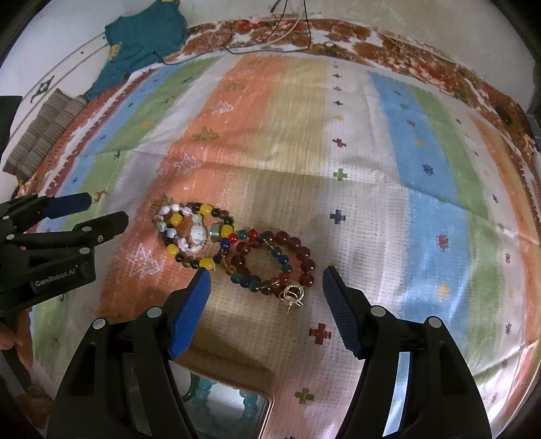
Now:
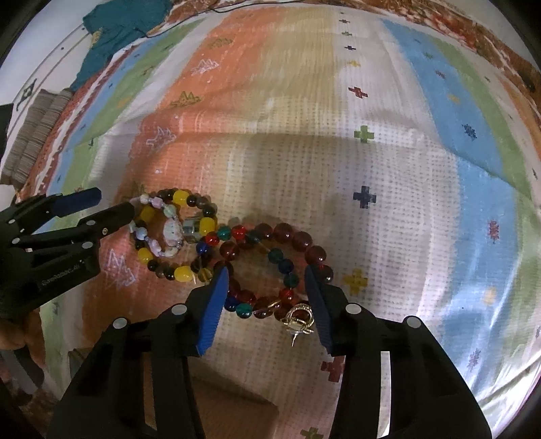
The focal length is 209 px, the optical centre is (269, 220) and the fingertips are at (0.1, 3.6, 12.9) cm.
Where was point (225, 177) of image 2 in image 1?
[241, 199]
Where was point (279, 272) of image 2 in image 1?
[279, 264]
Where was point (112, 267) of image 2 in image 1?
[139, 258]
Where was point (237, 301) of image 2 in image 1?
[249, 280]
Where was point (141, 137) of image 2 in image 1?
[169, 159]
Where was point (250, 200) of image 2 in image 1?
[258, 215]
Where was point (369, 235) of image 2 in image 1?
[340, 241]
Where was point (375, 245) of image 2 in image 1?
[344, 248]
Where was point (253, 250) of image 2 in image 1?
[259, 249]
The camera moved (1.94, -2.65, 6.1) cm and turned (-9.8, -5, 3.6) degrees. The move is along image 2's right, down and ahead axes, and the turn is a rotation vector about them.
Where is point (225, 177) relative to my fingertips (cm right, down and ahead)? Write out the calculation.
Match in image 1: (241, 199)
Lens distortion: small
Without the rotation = (241, 199) rotated by (9.8, 5, -3.6) degrees = (256, 164)
Disparity in x = 256 - 225 = 31 px
Pixels from centre = 256 - 269 = -13 px
Depth = (focal length · move right - pixels from centre · move ahead) / disparity = (209 · 1.94 - (-13) · 6.1) / 31 = (405.46 - (-79.3)) / 31 = 484.76 / 31 = 15.6 cm
Right of the camera = (x - centre x) · depth / focal length = (225 - 269) · 15.6 / 209 = -3.3 cm
Down from the camera = (y - centre y) · depth / focal length = (177 - 220) · 15.6 / 209 = -3.2 cm
From the fingertips = (right, down, depth) - fingertips = (-3.3, -3.2, 15.6) - (0.1, 3.6, 12.9) = (-3.4, -6.8, 2.7) cm
Between the fingers? no
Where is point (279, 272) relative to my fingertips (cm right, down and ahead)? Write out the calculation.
Match in image 1: (279, 264)
Lens distortion: small
Without the rotation = (279, 264) rotated by (9.8, 5, -3.6) degrees = (299, 227)
Disparity in y = 227 - 272 = -45 px
Pixels from centre = 227 - 220 = 7 px
Depth = (focal length · move down - pixels from centre · move ahead) / disparity = (209 · (-2.65) - 7 · 6.1) / (-45) = (-553.85 - 42.7) / (-45) = -596.55 / (-45) = 13.3 cm
Right of the camera = (x - centre x) · depth / focal length = (279 - 269) · 13.3 / 209 = 0.6 cm
Down from the camera = (y - centre y) · depth / focal length = (272 - 220) · 13.3 / 209 = 3.3 cm
From the fingertips = (right, down, depth) - fingertips = (0.6, 3.3, 13.3) - (0.1, 3.6, 12.9) = (0.5, -0.3, 0.4) cm
Between the fingers? yes
